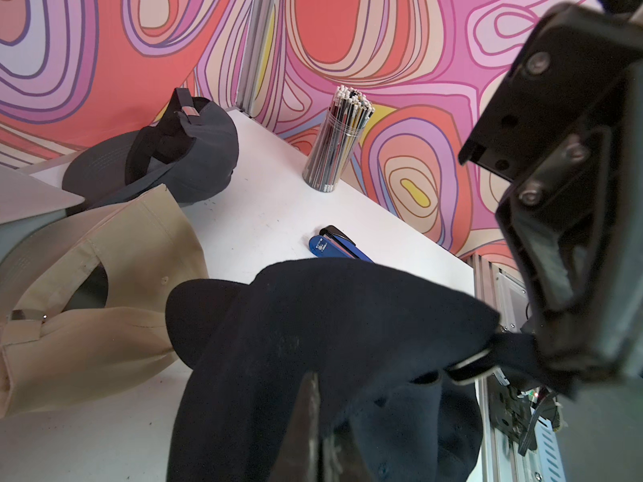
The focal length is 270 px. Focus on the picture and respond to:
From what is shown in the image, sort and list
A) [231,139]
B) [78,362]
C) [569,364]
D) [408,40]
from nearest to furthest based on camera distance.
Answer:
1. [569,364]
2. [78,362]
3. [231,139]
4. [408,40]

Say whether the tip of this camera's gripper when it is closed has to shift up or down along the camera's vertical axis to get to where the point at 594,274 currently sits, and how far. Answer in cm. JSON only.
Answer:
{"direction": "up", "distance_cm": 4.1}

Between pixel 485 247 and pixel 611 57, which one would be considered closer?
pixel 611 57

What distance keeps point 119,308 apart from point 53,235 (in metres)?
0.136

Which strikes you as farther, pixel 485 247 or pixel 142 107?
pixel 485 247

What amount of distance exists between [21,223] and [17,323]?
161mm

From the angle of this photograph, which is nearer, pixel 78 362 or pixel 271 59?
pixel 78 362

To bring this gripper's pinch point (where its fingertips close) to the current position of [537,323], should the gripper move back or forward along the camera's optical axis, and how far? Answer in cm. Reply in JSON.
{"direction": "back", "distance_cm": 1.8}

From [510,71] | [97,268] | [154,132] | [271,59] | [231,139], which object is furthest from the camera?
[271,59]

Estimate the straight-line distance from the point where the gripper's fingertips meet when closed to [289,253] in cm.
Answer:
36.4

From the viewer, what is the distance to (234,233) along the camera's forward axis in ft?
1.425

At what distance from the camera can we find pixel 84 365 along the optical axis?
0.183 m

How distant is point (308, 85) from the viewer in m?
0.672

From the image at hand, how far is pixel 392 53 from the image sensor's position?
0.568 m

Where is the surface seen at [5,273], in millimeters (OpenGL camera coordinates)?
(-315, -30, -262)

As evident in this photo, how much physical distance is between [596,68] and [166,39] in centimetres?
60.6

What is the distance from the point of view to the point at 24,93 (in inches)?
13.46

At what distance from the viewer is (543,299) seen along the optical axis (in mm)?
81

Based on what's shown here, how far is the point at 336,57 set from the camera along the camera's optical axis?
2.016ft

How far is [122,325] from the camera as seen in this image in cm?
21.5

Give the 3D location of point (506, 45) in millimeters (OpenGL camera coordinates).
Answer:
(337, 333, -492)

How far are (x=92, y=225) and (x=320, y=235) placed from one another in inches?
12.54

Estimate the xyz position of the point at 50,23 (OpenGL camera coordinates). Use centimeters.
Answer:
(-34.4, 25.8, -33.0)

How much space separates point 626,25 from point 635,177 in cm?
4.8

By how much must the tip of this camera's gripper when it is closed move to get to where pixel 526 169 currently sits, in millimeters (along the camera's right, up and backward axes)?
(90, 78, -22)

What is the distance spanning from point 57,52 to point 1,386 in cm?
40.7

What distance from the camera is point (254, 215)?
18.79 inches
